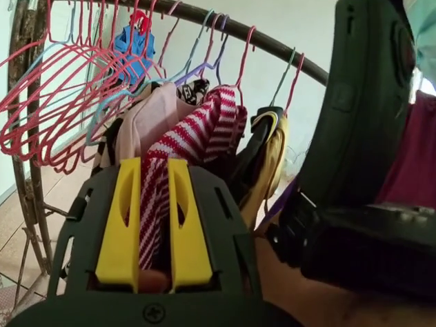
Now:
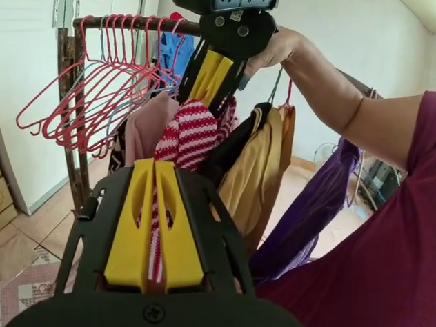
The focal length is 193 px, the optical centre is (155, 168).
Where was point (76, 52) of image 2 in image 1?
[35, 30]
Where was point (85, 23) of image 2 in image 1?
out of view
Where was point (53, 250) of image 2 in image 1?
[5, 271]
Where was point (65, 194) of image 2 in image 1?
[13, 206]
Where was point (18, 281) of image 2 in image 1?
out of view
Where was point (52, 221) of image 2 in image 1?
[0, 237]
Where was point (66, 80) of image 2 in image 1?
[18, 65]
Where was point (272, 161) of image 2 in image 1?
[278, 173]
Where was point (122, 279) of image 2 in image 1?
on the gripper
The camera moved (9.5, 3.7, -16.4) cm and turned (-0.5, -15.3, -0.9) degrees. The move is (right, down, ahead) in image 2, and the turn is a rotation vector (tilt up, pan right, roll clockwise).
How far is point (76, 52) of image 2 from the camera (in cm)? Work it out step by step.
In image 1: (35, 30)
Lens distortion: too large to triangulate
Estimated depth: about 71.9 cm
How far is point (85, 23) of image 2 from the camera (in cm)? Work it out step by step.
In image 1: out of view, so can't triangulate
Estimated depth: about 62.9 cm
